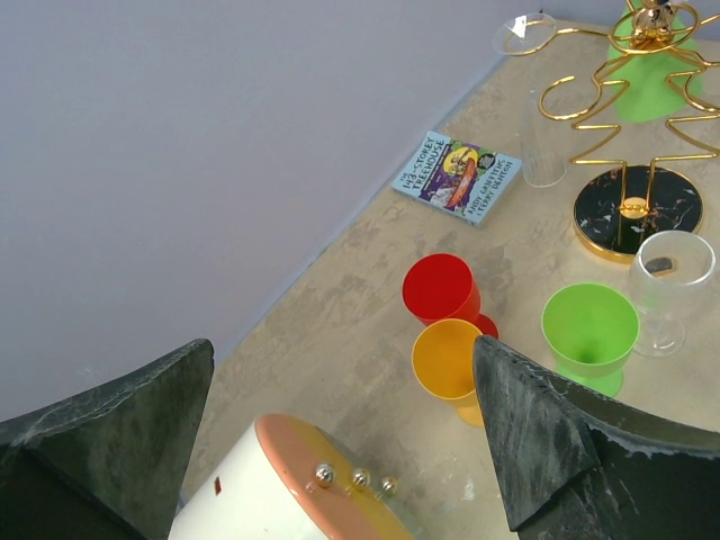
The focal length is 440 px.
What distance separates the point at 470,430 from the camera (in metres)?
0.56

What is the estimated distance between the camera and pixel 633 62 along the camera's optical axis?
1.364ft

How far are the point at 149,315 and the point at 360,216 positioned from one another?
39.9 cm

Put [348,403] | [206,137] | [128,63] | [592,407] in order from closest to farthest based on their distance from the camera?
1. [592,407]
2. [128,63]
3. [206,137]
4. [348,403]

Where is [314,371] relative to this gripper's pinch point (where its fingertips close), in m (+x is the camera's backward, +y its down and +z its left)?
(-0.551, 0.131, 0.073)

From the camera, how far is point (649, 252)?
1.363ft

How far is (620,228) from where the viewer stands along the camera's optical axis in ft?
1.93

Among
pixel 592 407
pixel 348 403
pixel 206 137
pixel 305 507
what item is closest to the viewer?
pixel 592 407

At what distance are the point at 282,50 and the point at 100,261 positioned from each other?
0.39 m

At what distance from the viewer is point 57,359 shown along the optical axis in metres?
0.61

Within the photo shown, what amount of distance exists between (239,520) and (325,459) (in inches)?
4.15

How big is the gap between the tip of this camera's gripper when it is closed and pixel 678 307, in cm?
39.8

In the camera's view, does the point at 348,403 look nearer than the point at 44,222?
No

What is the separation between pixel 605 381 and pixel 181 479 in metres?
0.50

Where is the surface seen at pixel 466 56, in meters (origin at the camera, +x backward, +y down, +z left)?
(-0.843, -0.421, -0.195)

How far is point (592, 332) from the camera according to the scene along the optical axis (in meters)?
0.47

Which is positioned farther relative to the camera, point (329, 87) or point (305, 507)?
point (329, 87)

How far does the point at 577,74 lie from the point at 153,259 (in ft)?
2.56

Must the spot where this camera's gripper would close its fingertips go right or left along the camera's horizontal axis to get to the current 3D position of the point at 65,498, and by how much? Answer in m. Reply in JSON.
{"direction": "left", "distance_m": 0.043}

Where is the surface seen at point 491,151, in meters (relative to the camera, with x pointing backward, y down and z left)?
(-0.743, -0.209, -0.214)

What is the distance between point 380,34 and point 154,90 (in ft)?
1.20

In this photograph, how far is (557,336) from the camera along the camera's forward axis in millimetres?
455

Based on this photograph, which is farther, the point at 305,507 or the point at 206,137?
the point at 206,137

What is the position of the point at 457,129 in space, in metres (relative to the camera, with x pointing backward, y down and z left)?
(-0.835, -0.275, -0.176)

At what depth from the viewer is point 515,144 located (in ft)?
2.49

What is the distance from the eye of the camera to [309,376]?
2.296 feet

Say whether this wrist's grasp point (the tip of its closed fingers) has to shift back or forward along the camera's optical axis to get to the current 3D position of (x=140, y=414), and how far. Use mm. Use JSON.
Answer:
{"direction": "back", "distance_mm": 50}
